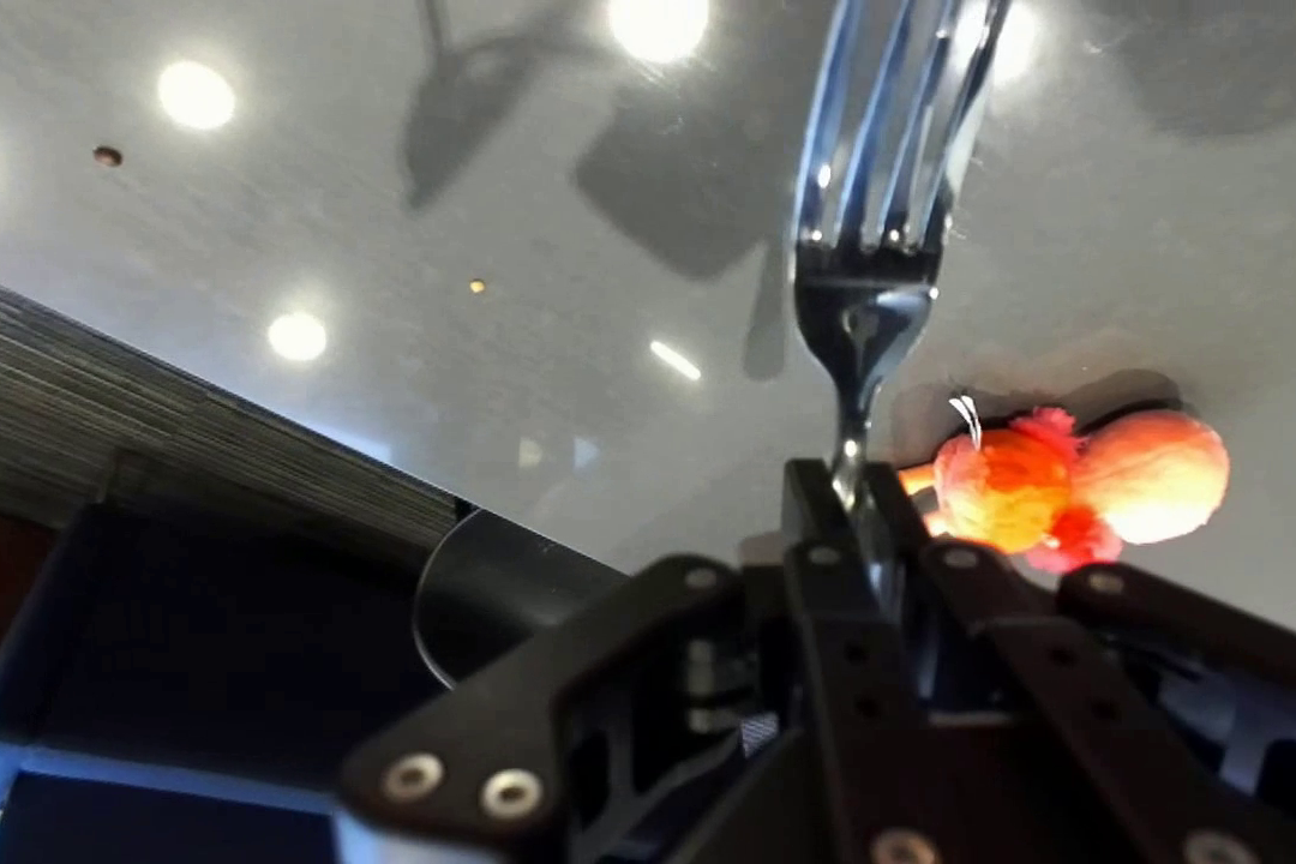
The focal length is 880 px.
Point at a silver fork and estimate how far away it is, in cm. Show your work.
Location: (865, 244)
Endpoints: (792, 221), (939, 257)
Size in pixels = sqrt((939 - 792)**2 + (257 - 221)**2) = 151 px
Physical size ~ 2.6 cm
Depth = focal length * physical size / size in pixels = 880 * 2.6 / 151 = 15.2 cm
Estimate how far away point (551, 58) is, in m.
0.357
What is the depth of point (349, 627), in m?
1.706
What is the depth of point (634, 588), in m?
0.118
